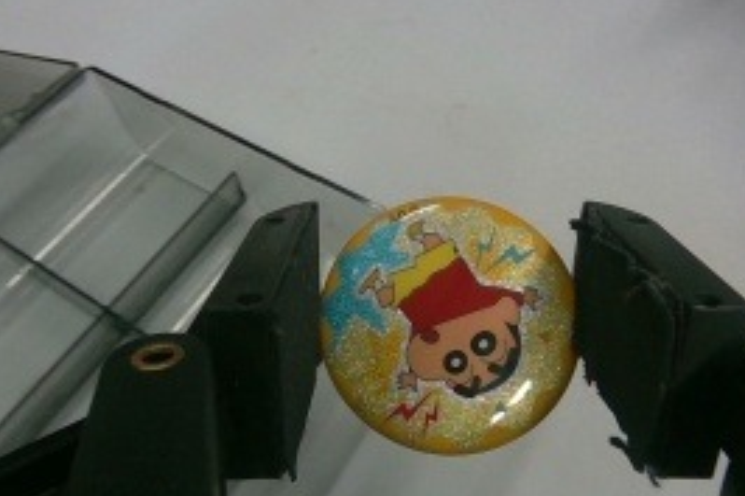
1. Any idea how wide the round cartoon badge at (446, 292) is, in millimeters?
36 millimeters.
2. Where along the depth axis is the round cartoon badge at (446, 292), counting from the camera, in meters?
0.090 meters.
